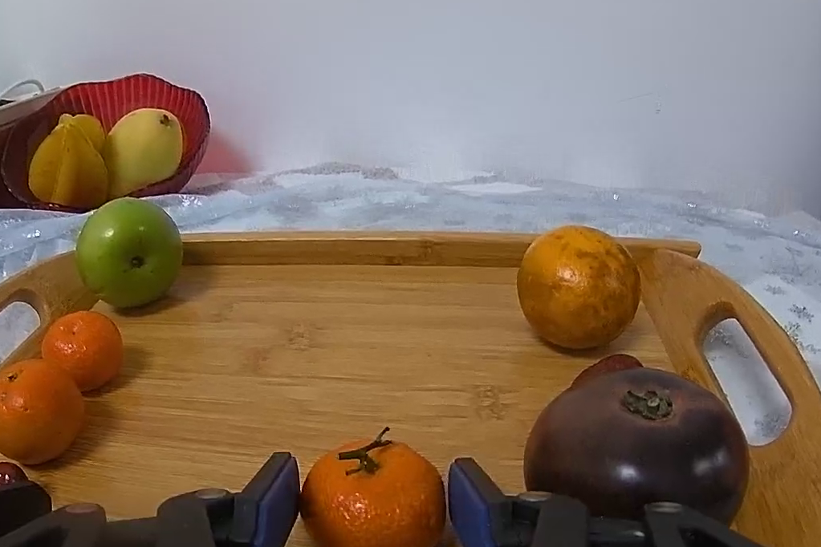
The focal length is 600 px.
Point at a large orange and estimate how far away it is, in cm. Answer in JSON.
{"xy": [576, 279], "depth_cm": 22.6}
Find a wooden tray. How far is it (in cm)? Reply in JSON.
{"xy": [300, 344], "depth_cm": 26.7}
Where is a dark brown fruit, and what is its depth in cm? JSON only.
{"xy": [621, 442], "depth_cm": 13.9}
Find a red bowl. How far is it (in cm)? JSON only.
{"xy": [108, 102], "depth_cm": 59.0}
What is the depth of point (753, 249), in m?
0.377
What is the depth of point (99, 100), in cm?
59.2
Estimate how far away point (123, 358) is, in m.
0.265
